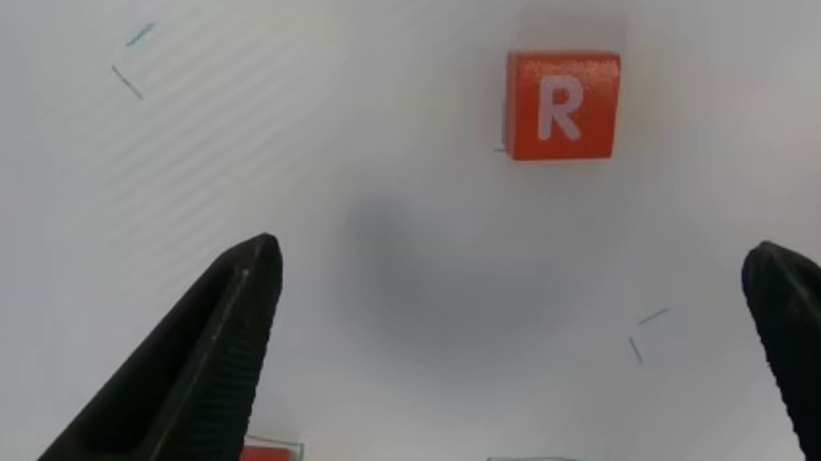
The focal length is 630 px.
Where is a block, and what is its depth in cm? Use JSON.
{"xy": [562, 82], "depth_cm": 17.0}
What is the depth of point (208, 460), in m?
0.09
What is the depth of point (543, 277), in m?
0.21
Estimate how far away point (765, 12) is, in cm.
18.4
